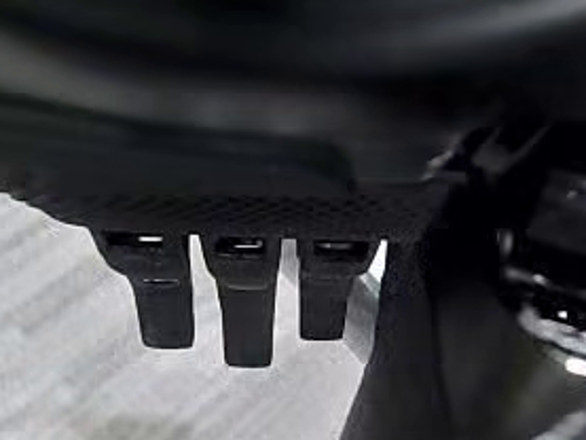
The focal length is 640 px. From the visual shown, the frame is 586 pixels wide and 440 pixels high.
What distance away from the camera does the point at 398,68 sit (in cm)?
5.5

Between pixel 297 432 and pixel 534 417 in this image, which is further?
pixel 297 432

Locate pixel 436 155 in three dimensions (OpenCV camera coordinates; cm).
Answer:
(1.4, -0.6, 6.2)

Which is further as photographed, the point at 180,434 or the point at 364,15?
the point at 180,434

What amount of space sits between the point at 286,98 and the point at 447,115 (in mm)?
14

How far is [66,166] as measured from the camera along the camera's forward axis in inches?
2.67

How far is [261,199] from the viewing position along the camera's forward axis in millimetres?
78

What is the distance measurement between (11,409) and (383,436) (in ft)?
1.926

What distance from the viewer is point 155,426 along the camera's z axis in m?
0.594

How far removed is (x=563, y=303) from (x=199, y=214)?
0.047 m

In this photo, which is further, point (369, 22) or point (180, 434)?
point (180, 434)

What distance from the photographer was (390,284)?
7.3cm

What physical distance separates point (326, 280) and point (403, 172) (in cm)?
8.4

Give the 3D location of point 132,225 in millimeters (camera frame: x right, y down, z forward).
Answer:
(-22, 1, 90)

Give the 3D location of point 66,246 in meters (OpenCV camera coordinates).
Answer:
(-0.218, 0.028, 0.638)

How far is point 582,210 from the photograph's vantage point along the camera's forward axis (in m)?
0.060

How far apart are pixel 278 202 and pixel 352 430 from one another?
0.093ft

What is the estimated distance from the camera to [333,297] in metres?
0.158

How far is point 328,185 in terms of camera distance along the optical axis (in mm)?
69

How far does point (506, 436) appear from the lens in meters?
0.056

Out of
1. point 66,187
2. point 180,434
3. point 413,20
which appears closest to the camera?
point 413,20

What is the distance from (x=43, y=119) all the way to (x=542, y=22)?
0.043 meters

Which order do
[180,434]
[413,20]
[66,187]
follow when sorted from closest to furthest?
[413,20]
[66,187]
[180,434]
